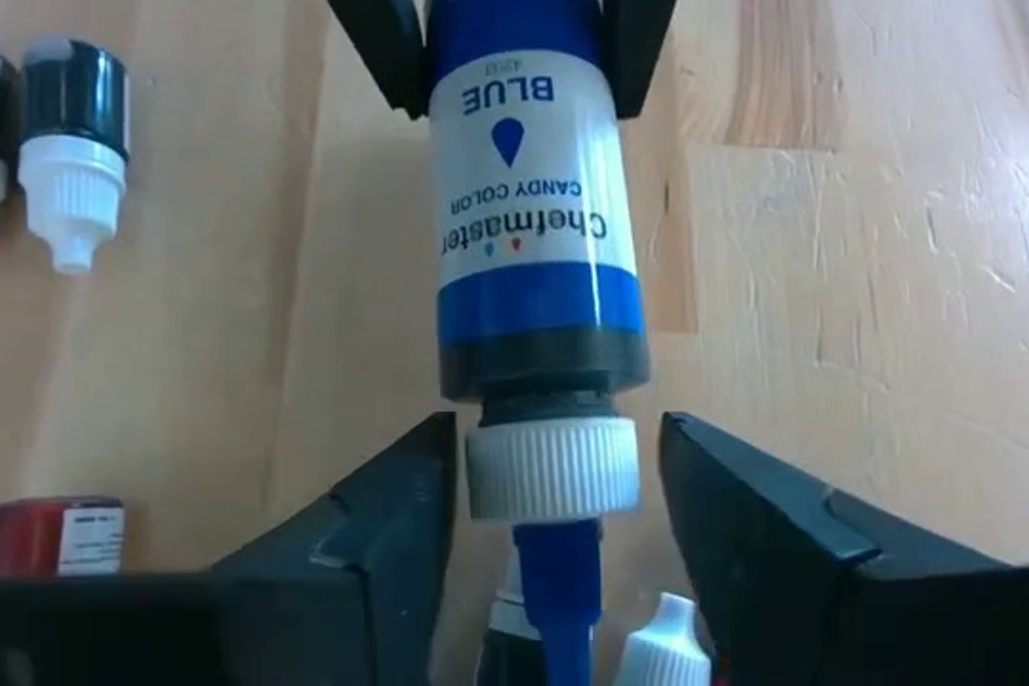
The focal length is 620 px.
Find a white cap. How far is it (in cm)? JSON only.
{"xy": [73, 170], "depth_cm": 12.0}
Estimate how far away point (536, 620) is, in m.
0.090
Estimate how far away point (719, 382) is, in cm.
13.3
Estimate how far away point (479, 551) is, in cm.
11.9
